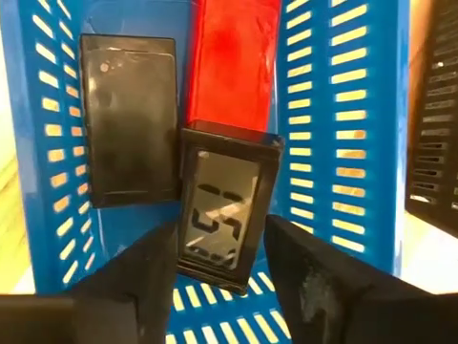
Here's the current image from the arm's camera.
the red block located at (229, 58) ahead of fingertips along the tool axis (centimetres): 2
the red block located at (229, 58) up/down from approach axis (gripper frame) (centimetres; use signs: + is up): 6
